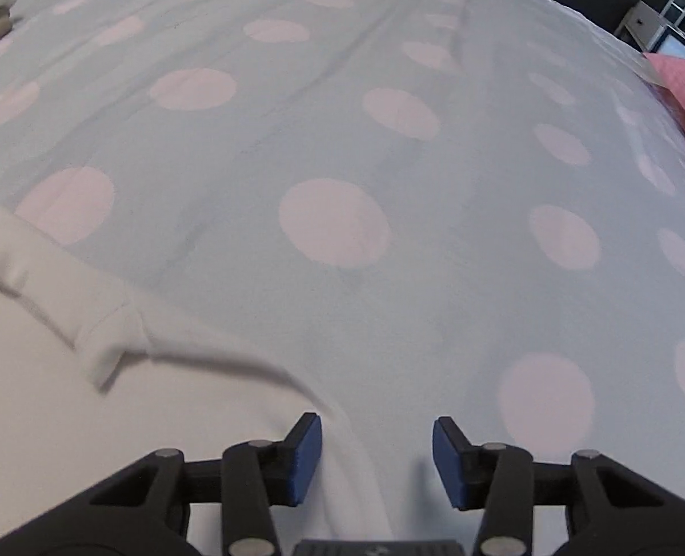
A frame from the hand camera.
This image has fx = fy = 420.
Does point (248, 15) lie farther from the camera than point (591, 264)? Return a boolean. true
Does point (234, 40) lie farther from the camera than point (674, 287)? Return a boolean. true
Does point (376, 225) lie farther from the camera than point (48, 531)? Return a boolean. true
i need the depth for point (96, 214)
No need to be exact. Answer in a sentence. The image puts point (96, 214) at a depth of 240 mm.
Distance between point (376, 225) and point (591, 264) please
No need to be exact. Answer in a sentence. A string stretched from point (376, 225) to point (591, 264) would measure 182 mm.
